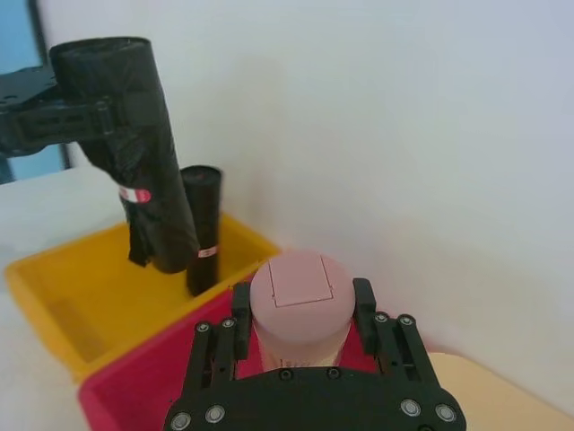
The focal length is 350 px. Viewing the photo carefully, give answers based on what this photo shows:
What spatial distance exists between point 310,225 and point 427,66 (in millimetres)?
199

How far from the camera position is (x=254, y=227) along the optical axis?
0.46 meters

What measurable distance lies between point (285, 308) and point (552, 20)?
0.742 ft

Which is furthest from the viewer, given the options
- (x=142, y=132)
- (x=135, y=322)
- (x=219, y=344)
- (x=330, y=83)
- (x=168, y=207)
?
(x=135, y=322)

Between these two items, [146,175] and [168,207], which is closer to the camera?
[146,175]

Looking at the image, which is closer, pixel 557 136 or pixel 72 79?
pixel 72 79

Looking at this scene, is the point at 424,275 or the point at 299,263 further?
the point at 424,275

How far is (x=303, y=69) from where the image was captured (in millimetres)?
330

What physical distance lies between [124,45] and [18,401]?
1.089 ft

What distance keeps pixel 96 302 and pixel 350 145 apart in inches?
13.44

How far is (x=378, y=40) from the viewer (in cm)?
27.6

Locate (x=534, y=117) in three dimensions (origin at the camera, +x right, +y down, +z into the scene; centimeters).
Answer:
(16.3, -6.4, 22.7)

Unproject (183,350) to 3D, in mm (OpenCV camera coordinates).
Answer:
(-97, 129, 336)

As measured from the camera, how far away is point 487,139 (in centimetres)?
25.1

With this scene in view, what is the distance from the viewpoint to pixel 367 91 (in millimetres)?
297

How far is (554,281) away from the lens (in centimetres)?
25.5

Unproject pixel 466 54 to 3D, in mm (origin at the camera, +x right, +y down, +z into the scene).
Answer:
(125, -111, 241)

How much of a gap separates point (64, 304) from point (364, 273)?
1.134 ft

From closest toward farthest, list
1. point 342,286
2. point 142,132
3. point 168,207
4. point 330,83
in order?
point 342,286, point 142,132, point 168,207, point 330,83

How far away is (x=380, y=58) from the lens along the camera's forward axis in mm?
280

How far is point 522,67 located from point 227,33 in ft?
0.92

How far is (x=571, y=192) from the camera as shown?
0.752 feet

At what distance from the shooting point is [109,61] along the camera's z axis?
0.18 m
